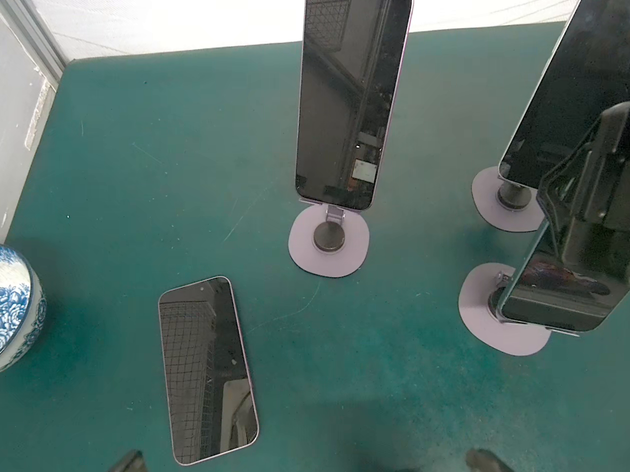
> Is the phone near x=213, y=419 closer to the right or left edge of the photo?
Left.
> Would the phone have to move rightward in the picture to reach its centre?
Yes.
